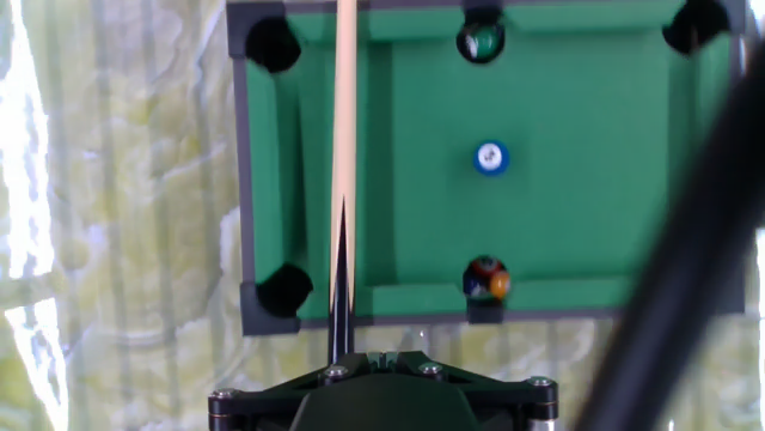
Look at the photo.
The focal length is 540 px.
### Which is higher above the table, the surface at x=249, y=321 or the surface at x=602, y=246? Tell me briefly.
It's the surface at x=249, y=321.

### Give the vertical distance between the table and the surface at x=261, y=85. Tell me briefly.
It's 1.7 centimetres up.

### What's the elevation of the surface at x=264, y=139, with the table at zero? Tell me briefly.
It's 1.8 centimetres up.

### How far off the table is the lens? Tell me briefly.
It's 38.3 centimetres up.

